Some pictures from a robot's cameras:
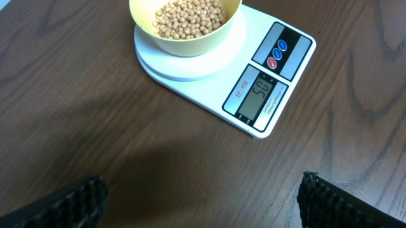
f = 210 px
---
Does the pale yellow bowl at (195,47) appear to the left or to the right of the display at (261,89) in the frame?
Left
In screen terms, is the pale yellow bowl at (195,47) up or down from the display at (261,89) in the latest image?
Up
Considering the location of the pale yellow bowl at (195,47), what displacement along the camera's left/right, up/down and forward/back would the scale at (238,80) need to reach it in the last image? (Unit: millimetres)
51mm left, 29mm up, 33mm back
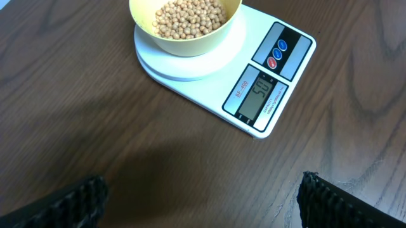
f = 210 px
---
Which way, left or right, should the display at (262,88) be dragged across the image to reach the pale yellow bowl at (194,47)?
Left
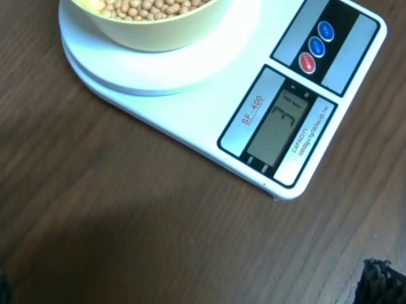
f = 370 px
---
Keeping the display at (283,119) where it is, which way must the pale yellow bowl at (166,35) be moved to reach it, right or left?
Right
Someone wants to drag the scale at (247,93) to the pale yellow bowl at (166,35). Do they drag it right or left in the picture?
Left
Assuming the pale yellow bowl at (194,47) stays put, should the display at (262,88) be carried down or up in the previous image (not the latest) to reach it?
Up
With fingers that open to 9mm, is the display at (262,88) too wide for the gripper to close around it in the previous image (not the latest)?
Yes
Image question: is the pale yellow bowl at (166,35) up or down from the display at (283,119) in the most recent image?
Up
